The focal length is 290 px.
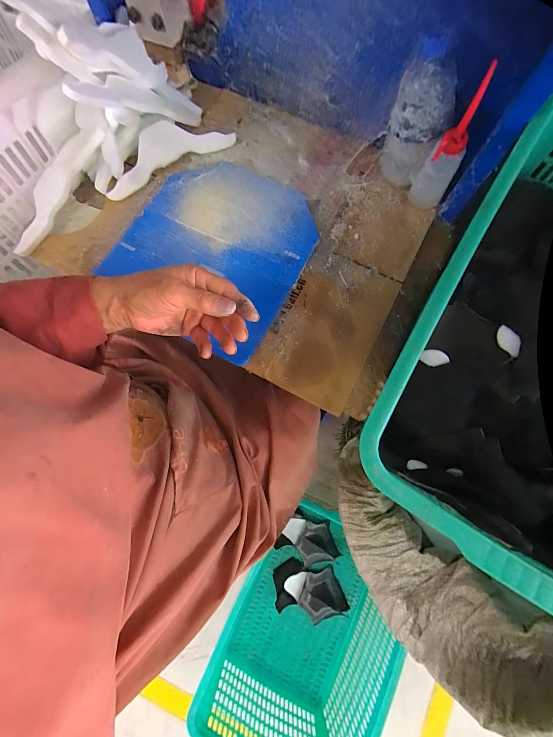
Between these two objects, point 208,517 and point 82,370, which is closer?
point 82,370

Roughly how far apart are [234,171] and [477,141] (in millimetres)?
375

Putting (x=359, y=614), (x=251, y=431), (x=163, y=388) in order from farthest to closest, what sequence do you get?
(x=359, y=614), (x=251, y=431), (x=163, y=388)

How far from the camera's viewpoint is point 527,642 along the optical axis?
0.380 m

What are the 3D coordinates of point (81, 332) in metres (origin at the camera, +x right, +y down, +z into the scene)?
(-0.205, -0.038, 0.305)

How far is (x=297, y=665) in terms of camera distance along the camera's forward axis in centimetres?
83.6

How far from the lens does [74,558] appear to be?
17.5 cm

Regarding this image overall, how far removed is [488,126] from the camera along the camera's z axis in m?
0.375

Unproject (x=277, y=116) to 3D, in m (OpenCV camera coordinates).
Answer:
(0.002, -0.475, 0.547)

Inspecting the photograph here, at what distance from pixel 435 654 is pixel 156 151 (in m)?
0.908

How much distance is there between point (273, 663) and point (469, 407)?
37.43 inches

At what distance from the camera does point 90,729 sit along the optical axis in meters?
0.160

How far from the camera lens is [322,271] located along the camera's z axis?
1.550ft

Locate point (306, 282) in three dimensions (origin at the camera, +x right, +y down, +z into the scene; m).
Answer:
(0.047, -0.138, 0.467)

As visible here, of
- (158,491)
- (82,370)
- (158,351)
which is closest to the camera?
(82,370)

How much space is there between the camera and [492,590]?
0.394m

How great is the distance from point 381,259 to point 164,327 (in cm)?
36.2

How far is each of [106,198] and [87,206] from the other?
0.037 m

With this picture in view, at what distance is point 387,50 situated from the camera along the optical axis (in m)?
0.436

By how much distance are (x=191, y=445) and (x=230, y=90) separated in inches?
26.79

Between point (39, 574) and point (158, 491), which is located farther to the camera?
point (158, 491)

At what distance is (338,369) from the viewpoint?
0.426 m
